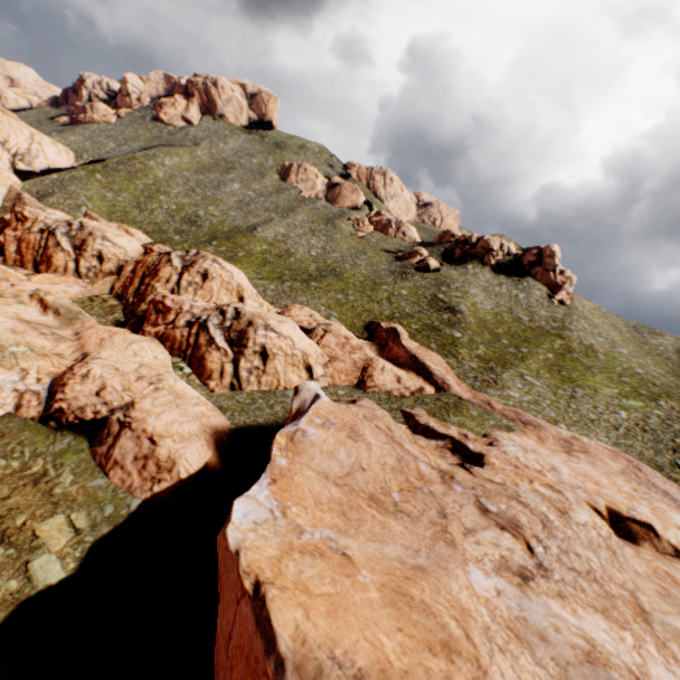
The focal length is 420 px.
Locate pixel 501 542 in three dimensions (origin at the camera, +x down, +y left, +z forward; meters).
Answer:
(9.55, -7.56, 19.34)

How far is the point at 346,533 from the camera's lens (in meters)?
17.4

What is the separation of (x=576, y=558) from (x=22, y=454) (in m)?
32.9

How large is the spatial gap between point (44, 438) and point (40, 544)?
890 cm

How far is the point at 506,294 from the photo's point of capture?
72.2 m

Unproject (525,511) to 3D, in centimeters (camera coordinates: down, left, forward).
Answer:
(877, -946, 2108)

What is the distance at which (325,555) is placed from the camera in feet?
49.6

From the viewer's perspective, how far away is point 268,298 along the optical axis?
5822cm

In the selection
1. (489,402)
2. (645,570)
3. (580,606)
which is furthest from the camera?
(489,402)

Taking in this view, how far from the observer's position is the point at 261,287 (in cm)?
6104

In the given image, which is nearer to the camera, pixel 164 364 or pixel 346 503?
pixel 346 503

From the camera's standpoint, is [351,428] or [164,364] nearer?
[351,428]

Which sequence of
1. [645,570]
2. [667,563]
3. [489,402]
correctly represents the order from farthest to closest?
[489,402] → [667,563] → [645,570]

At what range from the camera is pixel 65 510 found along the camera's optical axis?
23534 millimetres

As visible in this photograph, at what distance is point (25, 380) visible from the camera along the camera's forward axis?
101 feet

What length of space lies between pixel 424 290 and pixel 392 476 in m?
49.9

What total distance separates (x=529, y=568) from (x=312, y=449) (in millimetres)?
11842

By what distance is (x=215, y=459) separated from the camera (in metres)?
28.7

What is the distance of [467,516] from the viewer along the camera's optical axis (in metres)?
20.6

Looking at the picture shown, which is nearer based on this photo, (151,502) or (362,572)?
(362,572)

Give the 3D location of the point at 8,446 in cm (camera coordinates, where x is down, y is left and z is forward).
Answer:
(711, 2200, 2682)

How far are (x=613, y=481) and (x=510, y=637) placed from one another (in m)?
22.7

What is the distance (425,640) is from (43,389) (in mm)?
31416
